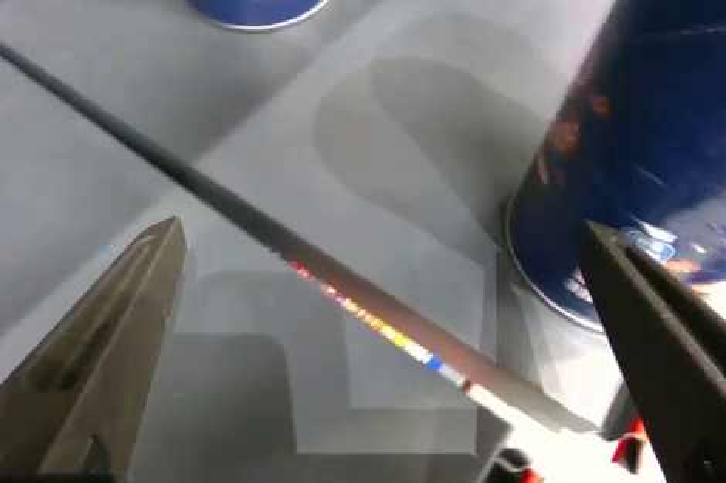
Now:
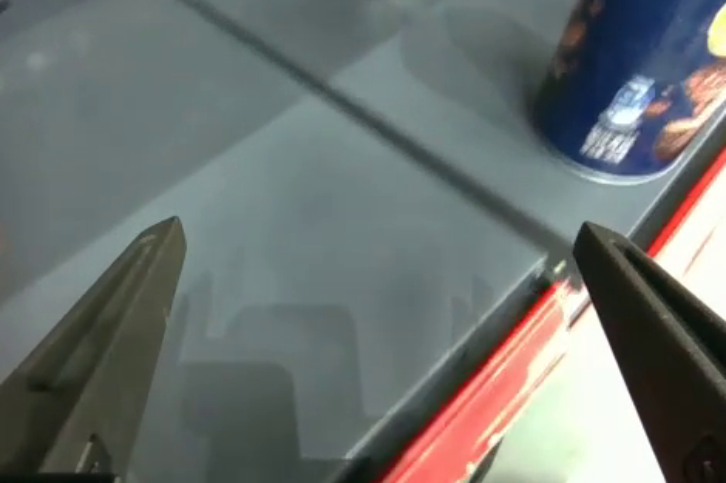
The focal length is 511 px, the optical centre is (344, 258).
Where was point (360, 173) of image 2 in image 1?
[247, 317]
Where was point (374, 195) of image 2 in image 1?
[269, 353]
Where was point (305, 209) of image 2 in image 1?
[167, 389]
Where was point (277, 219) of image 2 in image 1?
hidden
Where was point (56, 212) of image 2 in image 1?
out of view
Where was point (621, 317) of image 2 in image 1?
on the gripper
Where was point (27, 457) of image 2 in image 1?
on the gripper
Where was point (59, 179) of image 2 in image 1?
out of view
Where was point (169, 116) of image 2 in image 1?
out of view
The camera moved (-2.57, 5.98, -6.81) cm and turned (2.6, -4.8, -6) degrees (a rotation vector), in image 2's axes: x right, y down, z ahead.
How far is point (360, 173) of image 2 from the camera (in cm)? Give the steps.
Match in image 1: (247, 317)
Lens distortion: small
With the camera's turn undone = (247, 317) rotated by (-2.6, 4.8, 6) degrees = (283, 332)
Shift in y = 332 - 173 = 159 px
Pixels from centre = 332 - 258 = 74 px
Depth = (focal length · move down - pixels from centre · move ahead) / shift = (511 · 5.98 - 74 · (-6.81)) / 159 = (3055.78 - (-503.94)) / 159 = 3559.72 / 159 = 22.4 cm
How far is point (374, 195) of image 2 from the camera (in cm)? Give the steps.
Match in image 1: (269, 353)
Lens distortion: small
With the camera's turn undone = (269, 353) rotated by (-2.6, 4.8, 6) degrees = (301, 370)
Shift in y = 370 - 195 = 175 px
Pixels from centre = 370 - 258 = 112 px
Depth = (focal length · move down - pixels from centre · move ahead) / shift = (511 · 5.98 - 112 · (-6.81)) / 175 = (3055.78 - (-762.72)) / 175 = 3818.5 / 175 = 21.8 cm
